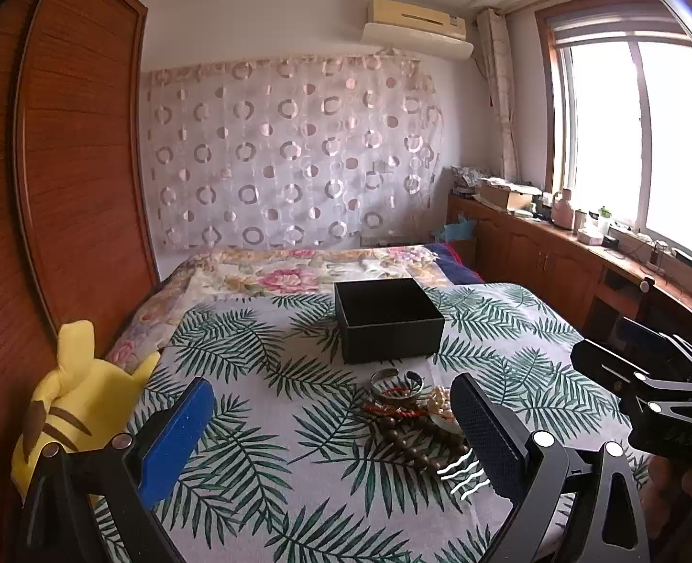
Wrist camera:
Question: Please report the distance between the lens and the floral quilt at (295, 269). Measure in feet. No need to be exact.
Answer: 5

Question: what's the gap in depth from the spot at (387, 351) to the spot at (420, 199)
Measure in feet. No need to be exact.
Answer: 6

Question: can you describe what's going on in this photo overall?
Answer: it's a bedroom seen from a gripper camera, with a leaf-print cloth spread out in front and a small pile of jewellery-like items next to an open container. behind that there's a bed with a flowery cover, a patterned curtain on the wall and an air conditioner up high. a bright window and a cluttered wooden counter are on the right, and a yellow plush toy sits on the left.

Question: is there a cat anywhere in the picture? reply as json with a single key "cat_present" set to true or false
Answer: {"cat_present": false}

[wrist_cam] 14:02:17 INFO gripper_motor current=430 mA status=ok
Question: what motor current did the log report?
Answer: 430 mA

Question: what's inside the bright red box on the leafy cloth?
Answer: the box is black, and it looks empty

